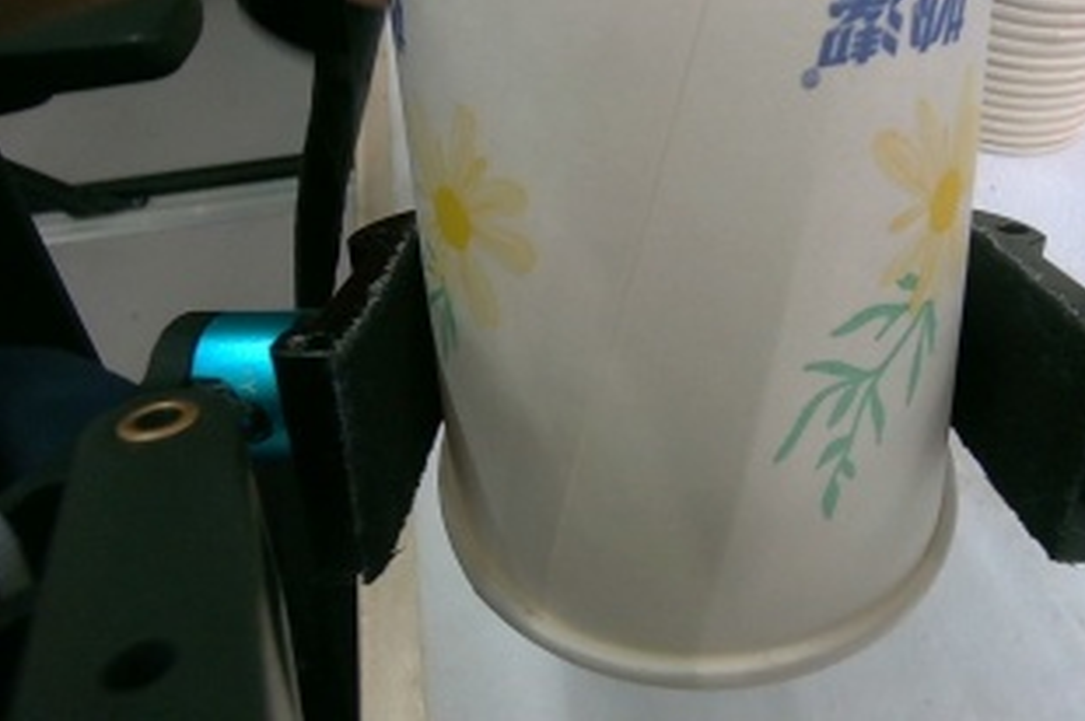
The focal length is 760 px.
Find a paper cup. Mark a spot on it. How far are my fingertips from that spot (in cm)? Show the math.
Where the fingertips would meet: pixel (685, 358), depth: about 11.2 cm
Paper cup: pixel (691, 61), depth: about 6.5 cm
Forward = object depth - fingertip depth = 6.5 - 11.2 = -4.7 cm
Right of the fingertips: about -0.3 cm
Down from the fingertips: about -2.9 cm
Distance = sqrt(forward^2 + right^2 + down^2) = sqrt((-4.7)^2 + (-0.3)^2 + (-2.9)^2) = 5.5 cm
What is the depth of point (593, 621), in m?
0.089
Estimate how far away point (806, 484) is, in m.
0.082
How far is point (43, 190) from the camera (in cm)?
132.3
